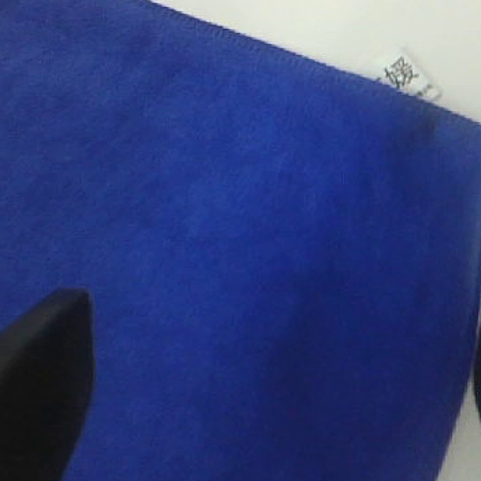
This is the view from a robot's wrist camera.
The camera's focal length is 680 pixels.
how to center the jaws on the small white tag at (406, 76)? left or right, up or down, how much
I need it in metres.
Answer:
0.049 m right; 0.011 m up
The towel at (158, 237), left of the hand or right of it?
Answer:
left
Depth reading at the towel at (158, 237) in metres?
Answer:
approx. 0.240 m
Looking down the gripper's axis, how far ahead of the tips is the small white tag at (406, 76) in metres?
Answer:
approx. 0.147 m
